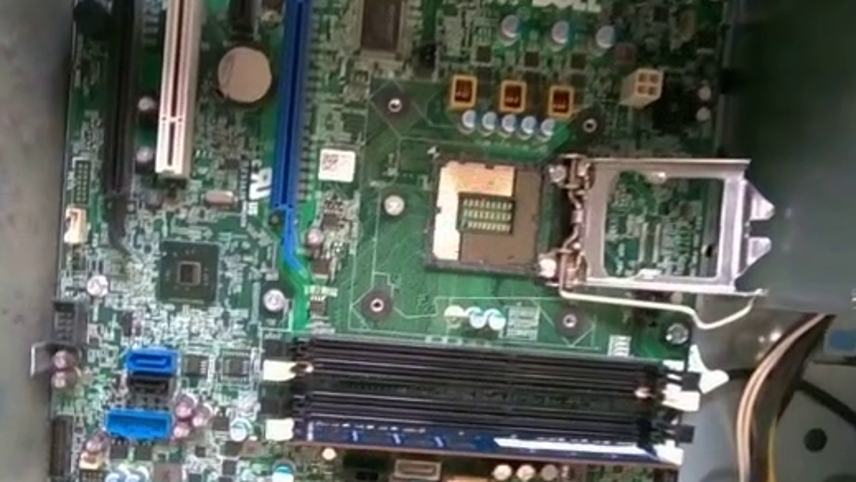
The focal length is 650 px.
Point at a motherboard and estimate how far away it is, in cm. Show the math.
Position in the image: (353, 122)
Edge pixels: (64, 192), (722, 222)
Apparent span = √((722 - 64)² + (222 - 192)²) = 659 px
True span ≈ 24.3 cm
Distance = focal length × true span / apparent span = 650 × 24.3 / 659 = 24.0 cm
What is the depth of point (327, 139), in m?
0.25
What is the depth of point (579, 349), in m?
0.26
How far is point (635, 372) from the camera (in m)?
0.25
